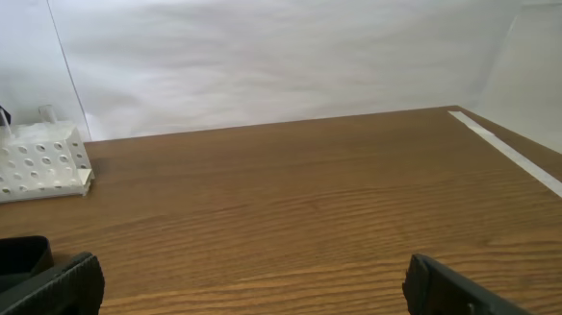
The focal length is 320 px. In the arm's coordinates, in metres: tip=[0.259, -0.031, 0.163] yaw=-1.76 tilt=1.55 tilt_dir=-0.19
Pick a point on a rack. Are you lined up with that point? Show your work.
Rack: at (13, 163)
Going straight down, the gripper lands: below the image
Gap right in the image ~ -0.326 m
Gap up in the image ~ 0.293 m
Image right, in the arm's axes = (cos(yaw), sin(yaw)) = (cos(-1.76), sin(-1.76)) = (-0.188, -0.982)
Image up, in the arm's axes = (-sin(yaw), cos(yaw)) = (0.982, -0.188)
Move = gap right * image right + gap up * image up = -0.326 * (-0.188, -0.982) + 0.293 * (0.982, -0.188) = (0.349, 0.265) m
Goal = tip + move = (0.259, -0.031) + (0.349, 0.265) = (0.608, 0.234) m
Length of the move = sqrt(0.349**2 + 0.265**2) = 0.438 m
Lined up (within 0.02 m)? 0.438 >= 0.02, so no
